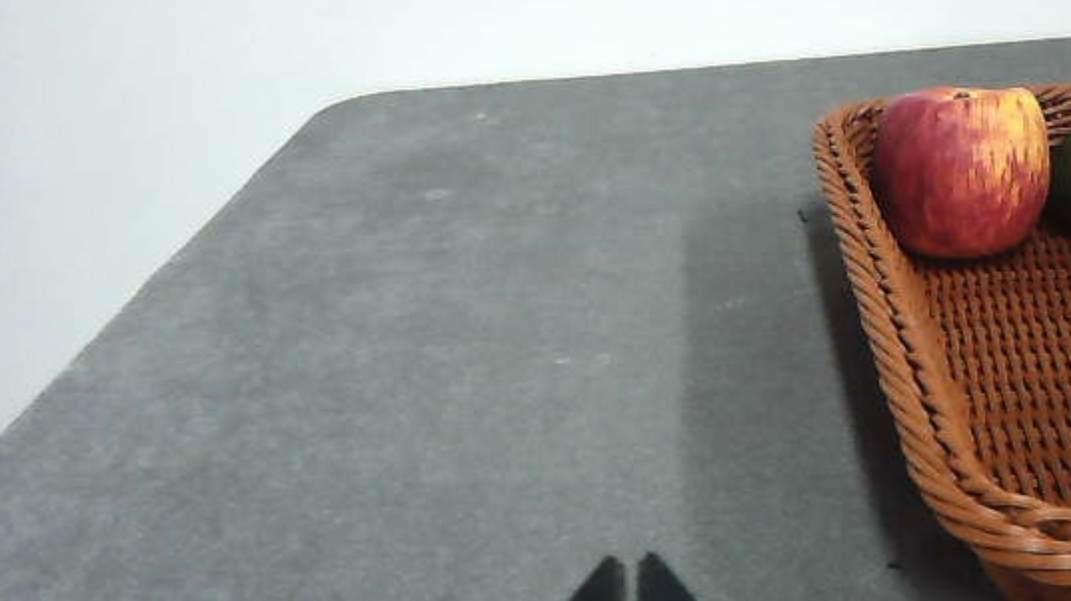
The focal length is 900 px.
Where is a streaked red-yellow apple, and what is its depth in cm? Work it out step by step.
Location: (962, 152)
Edges: (960, 88), (960, 256)
Size in pixels = 256 − 88 = 168 px
Actual size ≈ 6.7 cm
Depth = focal length × actual size ÷ size in pixels = 900 × 6.7 ÷ 168 = 35.9 cm
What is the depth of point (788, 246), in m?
0.443
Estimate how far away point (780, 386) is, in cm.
34.9
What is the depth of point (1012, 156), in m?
0.356
